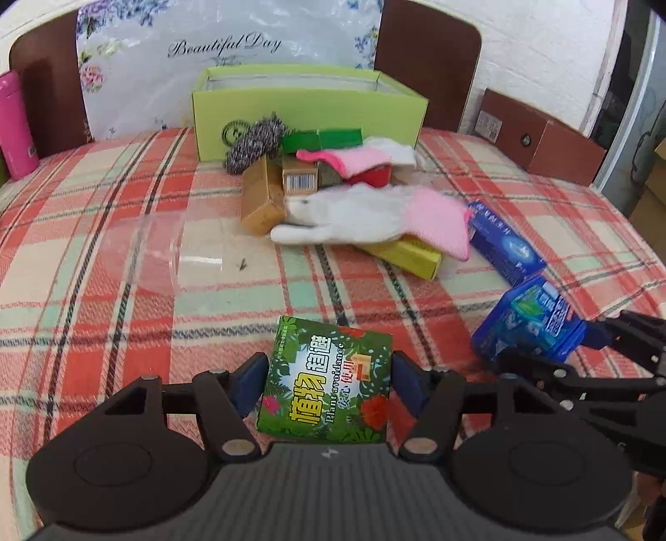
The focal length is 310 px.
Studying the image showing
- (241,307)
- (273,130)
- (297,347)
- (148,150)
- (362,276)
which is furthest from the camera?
(148,150)

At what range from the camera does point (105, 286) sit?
7.68 inches

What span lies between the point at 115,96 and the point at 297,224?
1.346ft

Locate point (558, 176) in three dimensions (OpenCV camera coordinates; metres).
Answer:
(0.472, -0.216, 0.478)

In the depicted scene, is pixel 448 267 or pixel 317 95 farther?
pixel 317 95

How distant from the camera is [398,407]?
164 millimetres

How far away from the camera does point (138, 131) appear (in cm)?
39.6

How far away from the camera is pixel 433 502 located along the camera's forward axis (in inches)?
1.67

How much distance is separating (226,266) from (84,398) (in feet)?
0.47

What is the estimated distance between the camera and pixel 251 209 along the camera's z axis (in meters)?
0.23

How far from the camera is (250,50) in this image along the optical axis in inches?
14.05

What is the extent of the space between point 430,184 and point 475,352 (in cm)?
23.8

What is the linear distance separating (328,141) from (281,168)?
5.2 centimetres

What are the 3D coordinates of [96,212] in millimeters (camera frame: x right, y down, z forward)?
(-240, -71, 248)

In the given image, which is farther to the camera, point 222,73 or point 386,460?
point 222,73

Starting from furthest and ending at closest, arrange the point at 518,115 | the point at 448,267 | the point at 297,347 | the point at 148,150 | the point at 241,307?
the point at 518,115 > the point at 148,150 > the point at 448,267 > the point at 241,307 > the point at 297,347

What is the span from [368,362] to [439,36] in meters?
0.56

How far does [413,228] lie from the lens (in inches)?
8.49

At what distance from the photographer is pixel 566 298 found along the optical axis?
25.6 centimetres

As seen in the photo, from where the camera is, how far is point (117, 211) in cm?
25.3

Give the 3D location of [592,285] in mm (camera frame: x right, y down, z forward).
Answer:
(326, 5, 278)

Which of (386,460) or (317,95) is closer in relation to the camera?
(386,460)

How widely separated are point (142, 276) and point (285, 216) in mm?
124
